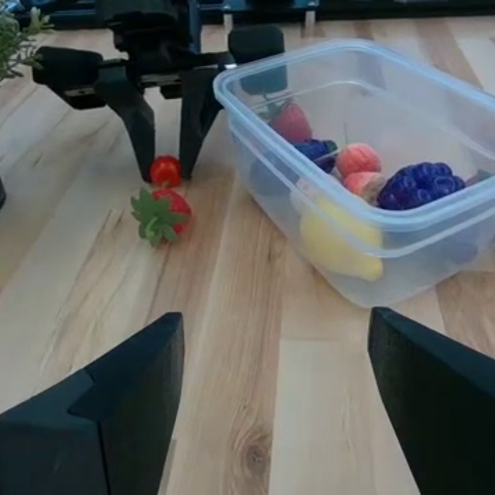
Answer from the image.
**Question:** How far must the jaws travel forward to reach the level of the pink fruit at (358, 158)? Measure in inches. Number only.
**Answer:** 8.4

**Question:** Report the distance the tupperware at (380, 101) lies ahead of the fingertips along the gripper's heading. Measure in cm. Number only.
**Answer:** 22.7

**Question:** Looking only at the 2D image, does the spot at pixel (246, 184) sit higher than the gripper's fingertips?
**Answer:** yes

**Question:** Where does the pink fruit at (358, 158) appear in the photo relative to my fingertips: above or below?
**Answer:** above

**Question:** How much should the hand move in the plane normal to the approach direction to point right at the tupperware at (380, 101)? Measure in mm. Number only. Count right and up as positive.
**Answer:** (91, 49)

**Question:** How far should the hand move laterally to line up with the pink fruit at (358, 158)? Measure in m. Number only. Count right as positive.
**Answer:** 0.076

